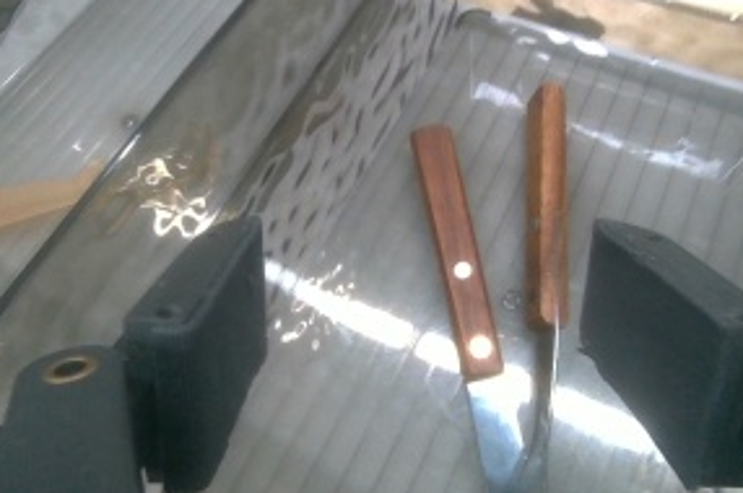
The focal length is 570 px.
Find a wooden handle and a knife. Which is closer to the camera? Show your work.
Wooden handle: pixel (432, 141), depth ≈ 21.8 cm
Knife: pixel (513, 437), depth ≈ 18.1 cm
Depths: 18.1 < 21.8
Closer to the camera: knife
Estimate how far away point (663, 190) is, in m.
0.218
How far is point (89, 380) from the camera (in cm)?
6.4
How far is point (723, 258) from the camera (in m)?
0.205
